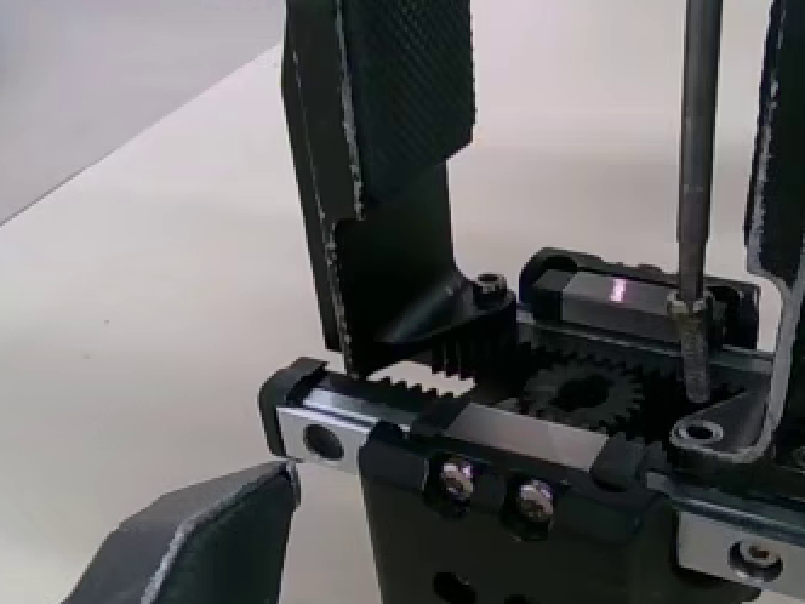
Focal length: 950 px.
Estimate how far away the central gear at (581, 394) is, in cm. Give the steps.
Physical span ≈ 1.7 cm
Edges: (526, 383), (640, 406)
Apparent span = sqrt((640 - 526)^2 + (406 - 383)^2) = 116 px
Depth = focal length * physical span / apparent span = 950 * 1.7 / 116 = 13.9 cm
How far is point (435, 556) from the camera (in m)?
0.117
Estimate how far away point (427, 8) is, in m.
0.107
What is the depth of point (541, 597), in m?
0.114
